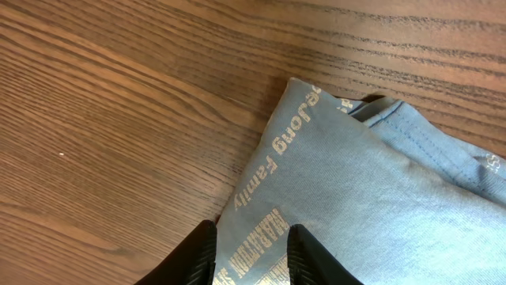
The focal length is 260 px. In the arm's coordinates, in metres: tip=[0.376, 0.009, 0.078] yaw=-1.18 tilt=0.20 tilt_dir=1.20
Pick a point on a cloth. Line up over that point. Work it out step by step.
Cloth: pixel (357, 173)
Where the gripper would land: (267, 165)
Gap right in the image ~ 0.052 m
Gap up in the image ~ 0.000 m
Image right, in the arm's axes = (cos(yaw), sin(yaw)) = (cos(-1.18), sin(-1.18)) = (0.381, -0.925)
Image up, in the arm's axes = (-sin(yaw), cos(yaw)) = (0.925, 0.381)
Move = gap right * image right + gap up * image up = 0.052 * (0.381, -0.925) + 0.000 * (0.925, 0.381) = (0.020, -0.048) m
Goal = tip + move = (0.376, 0.009) + (0.020, -0.048) = (0.396, -0.039) m
Length of the move = sqrt(0.020**2 + (-0.048)**2) = 0.052 m
Lined up before the move (within 0.02 m)? 0.052 >= 0.02, so no
